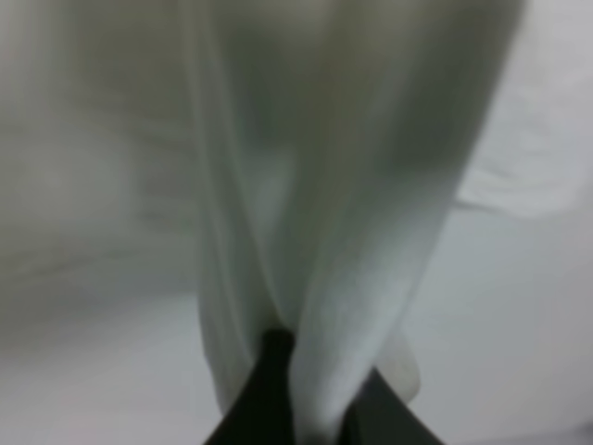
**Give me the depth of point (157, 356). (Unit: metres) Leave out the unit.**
0.220

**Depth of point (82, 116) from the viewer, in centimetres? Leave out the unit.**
14.5

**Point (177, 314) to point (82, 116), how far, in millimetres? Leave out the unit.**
88

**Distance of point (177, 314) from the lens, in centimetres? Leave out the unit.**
20.7

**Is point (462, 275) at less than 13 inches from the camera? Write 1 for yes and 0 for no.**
1

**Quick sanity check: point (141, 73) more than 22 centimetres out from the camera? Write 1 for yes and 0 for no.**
0

